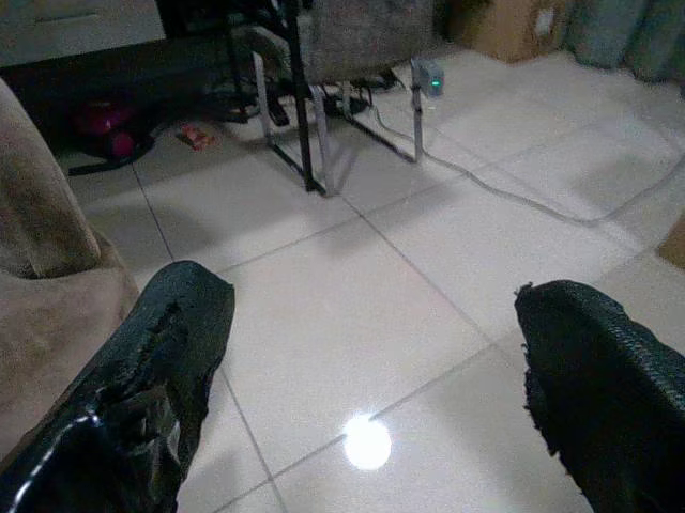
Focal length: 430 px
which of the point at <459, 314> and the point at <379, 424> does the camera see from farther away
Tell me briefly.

I think the point at <459, 314>.

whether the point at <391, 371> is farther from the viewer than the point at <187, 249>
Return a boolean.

False

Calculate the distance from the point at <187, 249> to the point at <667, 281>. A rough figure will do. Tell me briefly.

Roughly 123 cm in a straight line.

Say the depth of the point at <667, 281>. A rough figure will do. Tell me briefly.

Roughly 105 cm from the viewpoint.

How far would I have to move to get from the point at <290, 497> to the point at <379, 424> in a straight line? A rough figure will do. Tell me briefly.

The distance is about 20 cm.

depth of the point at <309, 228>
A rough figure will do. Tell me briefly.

It's about 125 cm away.

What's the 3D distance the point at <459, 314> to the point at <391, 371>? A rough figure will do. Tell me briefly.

About 22 cm.

